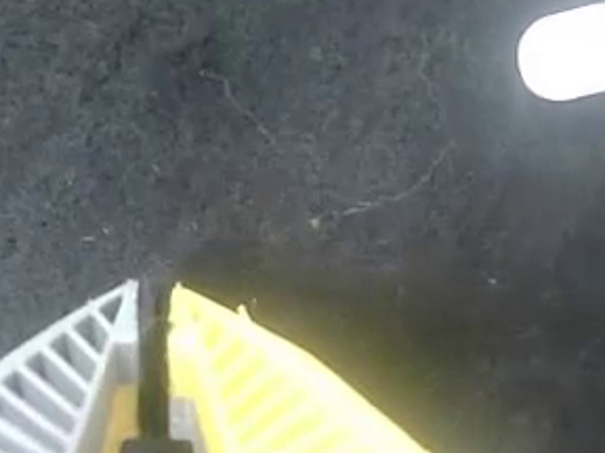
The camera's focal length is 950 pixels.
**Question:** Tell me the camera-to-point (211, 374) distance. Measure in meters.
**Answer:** 0.116

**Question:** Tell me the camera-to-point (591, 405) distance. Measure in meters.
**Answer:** 0.145

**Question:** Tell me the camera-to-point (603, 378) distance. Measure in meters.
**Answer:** 0.145

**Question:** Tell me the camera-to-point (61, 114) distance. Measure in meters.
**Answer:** 0.148

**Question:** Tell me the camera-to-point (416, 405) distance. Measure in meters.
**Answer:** 0.146

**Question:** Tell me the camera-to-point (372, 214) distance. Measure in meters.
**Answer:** 0.146

